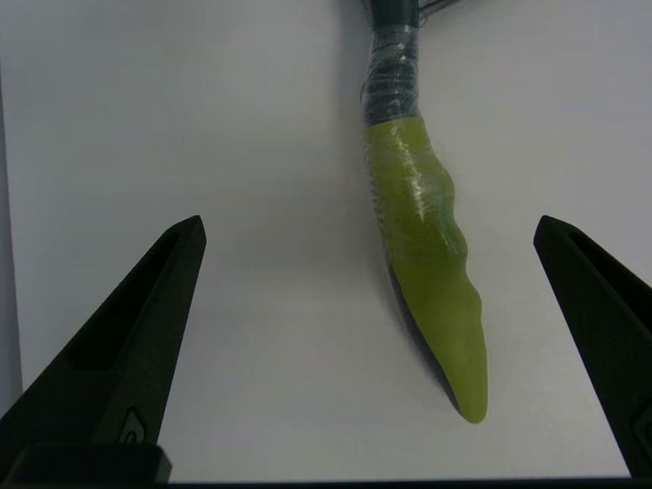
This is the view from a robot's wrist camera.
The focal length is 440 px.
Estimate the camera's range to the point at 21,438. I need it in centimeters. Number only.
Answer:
6.2
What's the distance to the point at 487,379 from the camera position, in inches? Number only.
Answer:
6.4
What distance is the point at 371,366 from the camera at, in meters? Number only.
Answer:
0.188
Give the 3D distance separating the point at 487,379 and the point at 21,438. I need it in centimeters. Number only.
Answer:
14.8
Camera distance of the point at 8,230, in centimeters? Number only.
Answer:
20.5
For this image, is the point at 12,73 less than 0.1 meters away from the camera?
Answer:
No.
